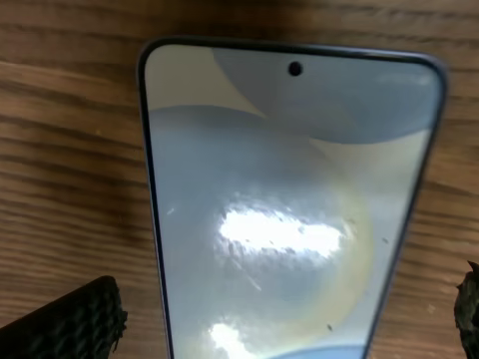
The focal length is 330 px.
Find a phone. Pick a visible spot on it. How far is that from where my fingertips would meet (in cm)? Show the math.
Where the fingertips would meet: at (275, 295), depth ~ 9.5 cm
Phone: at (289, 126), depth ~ 9.0 cm
Ahead = object depth - fingertip depth = 9.0 - 9.5 = -0.5 cm
Right of the fingertips ~ 0.4 cm
Down from the fingertips ~ -4.9 cm
Total distance = sqrt(ahead**2 + right**2 + down**2) = sqrt((-0.5)**2 + 0.4**2 + (-4.9)**2) = 4.9 cm
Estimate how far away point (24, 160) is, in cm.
9.4
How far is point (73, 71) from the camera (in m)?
0.084
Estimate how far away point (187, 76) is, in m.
0.084
